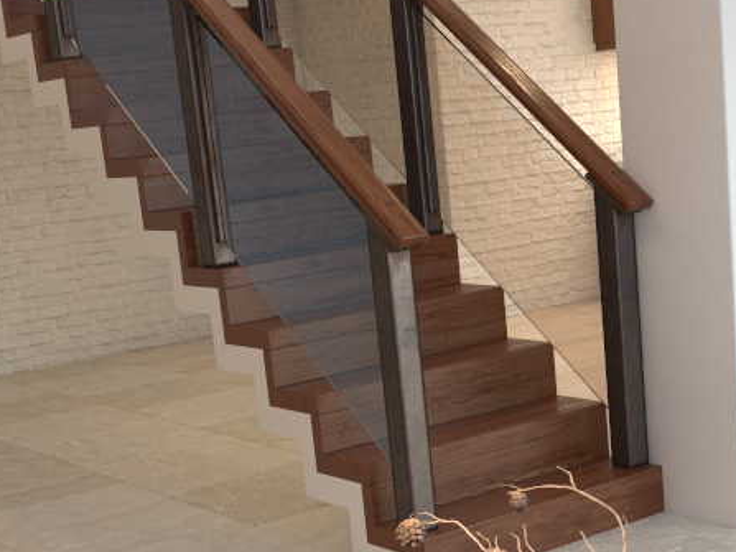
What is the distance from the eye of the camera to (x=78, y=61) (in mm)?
5639

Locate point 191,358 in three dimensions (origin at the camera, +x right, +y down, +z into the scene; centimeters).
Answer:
(-109, 52, 905)

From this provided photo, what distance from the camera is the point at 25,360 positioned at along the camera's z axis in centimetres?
921

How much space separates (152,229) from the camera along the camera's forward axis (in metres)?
5.25

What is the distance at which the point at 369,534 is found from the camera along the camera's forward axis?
14.3 feet

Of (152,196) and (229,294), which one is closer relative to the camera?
(229,294)

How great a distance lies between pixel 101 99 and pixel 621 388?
7.71 ft

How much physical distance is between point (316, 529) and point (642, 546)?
1.18m

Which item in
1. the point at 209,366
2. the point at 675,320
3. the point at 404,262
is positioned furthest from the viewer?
the point at 209,366

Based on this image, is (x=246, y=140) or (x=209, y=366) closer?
(x=246, y=140)

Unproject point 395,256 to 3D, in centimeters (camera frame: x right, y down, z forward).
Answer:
(8, -5, 410)

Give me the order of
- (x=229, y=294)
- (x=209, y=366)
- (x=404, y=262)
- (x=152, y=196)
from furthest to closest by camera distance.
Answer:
(x=209, y=366), (x=152, y=196), (x=229, y=294), (x=404, y=262)

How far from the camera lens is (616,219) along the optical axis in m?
4.59

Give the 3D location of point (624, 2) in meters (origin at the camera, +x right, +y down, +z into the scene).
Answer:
(0.80, -0.85, 4.56)

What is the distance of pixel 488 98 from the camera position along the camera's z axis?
508 centimetres

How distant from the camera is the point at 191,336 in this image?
32.4 ft

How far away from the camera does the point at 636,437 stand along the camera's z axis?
15.4ft

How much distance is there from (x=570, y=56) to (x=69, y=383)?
3881 mm

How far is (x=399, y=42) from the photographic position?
5394mm

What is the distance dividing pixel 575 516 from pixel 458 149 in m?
1.48

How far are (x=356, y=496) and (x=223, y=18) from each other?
1.56 meters

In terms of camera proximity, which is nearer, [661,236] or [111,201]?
[661,236]

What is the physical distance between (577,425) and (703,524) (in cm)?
56
